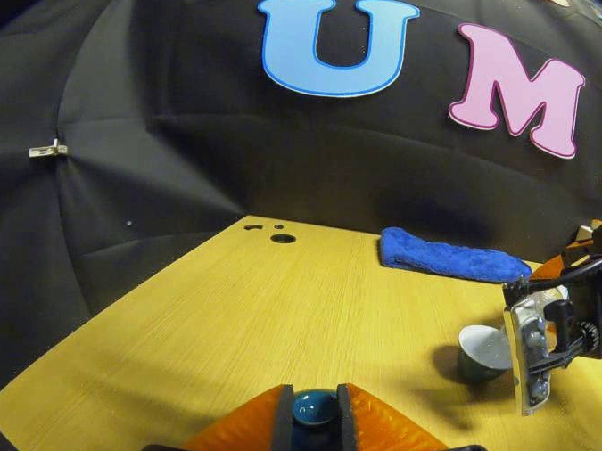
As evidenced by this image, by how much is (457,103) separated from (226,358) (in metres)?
0.658

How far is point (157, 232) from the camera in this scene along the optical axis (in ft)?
2.341

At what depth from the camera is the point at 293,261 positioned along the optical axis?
0.536 m

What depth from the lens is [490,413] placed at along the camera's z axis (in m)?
0.175

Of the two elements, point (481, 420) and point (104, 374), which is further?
point (104, 374)

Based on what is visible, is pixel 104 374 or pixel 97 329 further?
pixel 97 329

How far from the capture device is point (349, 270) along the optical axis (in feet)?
1.689

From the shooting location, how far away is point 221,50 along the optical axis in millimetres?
530

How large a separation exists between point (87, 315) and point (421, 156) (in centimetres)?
93.6

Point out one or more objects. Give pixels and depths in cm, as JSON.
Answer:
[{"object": "lid", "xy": [315, 408], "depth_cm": 10.7}]

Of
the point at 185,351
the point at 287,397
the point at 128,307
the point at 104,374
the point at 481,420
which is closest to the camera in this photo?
the point at 287,397

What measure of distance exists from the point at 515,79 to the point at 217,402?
0.814 meters

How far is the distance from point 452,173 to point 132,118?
780mm

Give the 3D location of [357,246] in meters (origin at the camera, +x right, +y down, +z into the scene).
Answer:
(0.126, 0.052, 0.642)

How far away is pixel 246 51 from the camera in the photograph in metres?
0.525

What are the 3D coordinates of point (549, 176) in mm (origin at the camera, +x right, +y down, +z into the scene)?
(603, -167, 501)

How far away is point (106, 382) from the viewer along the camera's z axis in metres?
0.188

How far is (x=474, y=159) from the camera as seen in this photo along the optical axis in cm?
55.2
